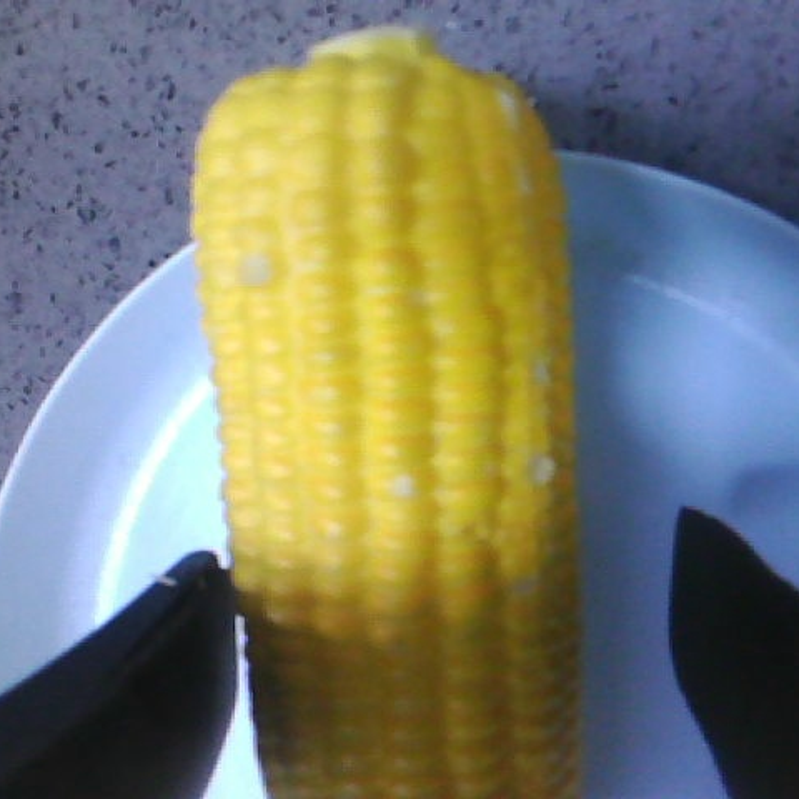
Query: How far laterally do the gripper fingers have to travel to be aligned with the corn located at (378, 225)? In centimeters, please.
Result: Left: 1.0 cm
